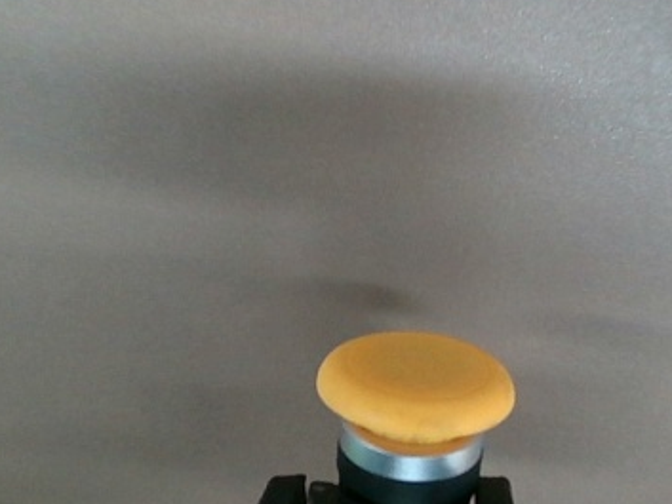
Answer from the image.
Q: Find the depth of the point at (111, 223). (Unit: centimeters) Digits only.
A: 21.9
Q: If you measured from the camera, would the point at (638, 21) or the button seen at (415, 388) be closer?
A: button seen at (415, 388)
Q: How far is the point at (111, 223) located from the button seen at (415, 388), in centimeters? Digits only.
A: 11.8
